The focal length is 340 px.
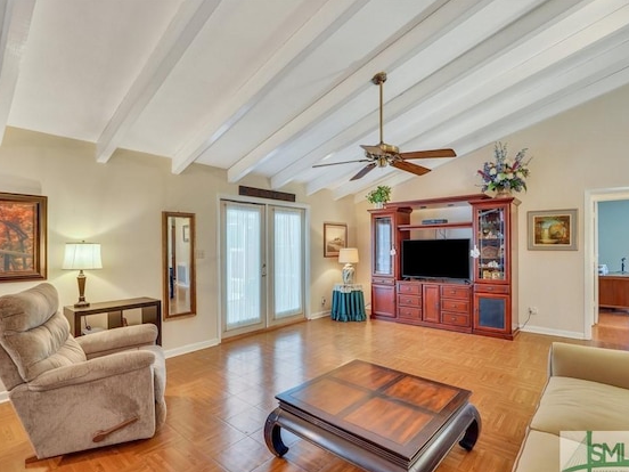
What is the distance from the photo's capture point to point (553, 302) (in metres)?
5.16

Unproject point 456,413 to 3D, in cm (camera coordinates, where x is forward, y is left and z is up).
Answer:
(204, -85, -106)

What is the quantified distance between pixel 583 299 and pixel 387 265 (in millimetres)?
2882

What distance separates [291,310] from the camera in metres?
6.04

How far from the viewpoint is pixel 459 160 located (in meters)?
5.90

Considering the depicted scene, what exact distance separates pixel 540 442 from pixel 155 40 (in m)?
3.47

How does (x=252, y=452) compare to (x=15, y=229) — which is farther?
(x=15, y=229)

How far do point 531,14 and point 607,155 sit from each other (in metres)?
2.98

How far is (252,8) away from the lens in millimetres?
2391

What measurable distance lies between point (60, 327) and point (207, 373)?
1597 millimetres

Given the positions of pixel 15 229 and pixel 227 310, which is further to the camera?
pixel 227 310

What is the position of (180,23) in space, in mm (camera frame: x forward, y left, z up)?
(2292, 904, 1434)

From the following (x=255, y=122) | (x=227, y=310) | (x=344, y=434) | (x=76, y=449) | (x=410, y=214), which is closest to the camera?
(x=344, y=434)

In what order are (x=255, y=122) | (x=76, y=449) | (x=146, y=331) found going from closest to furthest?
(x=76, y=449), (x=146, y=331), (x=255, y=122)

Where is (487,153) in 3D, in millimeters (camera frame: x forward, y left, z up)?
(5634, -2849, 1363)

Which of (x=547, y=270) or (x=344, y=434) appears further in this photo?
(x=547, y=270)

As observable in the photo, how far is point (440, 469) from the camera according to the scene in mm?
2121

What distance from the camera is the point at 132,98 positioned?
2.96m

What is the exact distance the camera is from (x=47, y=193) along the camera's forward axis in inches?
132

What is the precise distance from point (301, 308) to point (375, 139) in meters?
3.23

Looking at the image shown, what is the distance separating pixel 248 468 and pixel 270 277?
360 centimetres

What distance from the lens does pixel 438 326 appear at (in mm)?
5556

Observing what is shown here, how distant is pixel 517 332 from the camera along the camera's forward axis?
524 centimetres
